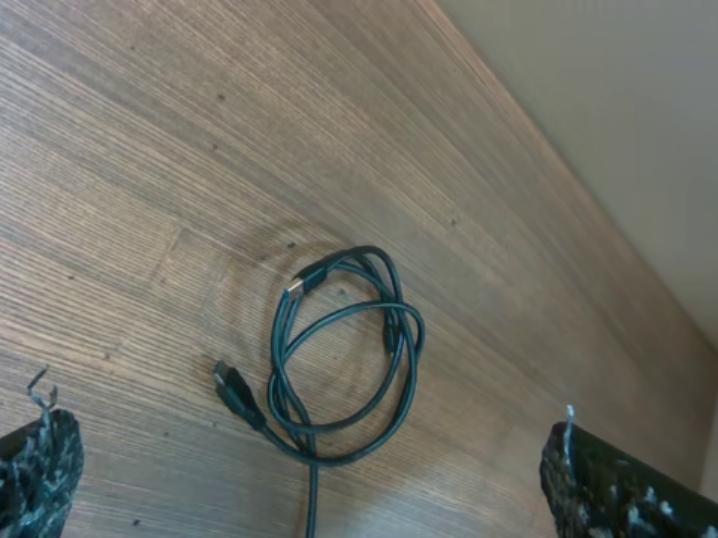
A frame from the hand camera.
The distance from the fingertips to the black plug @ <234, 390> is 0.221 m.
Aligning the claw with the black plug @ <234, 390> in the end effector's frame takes 0.054 m to the left and 0.131 m down.
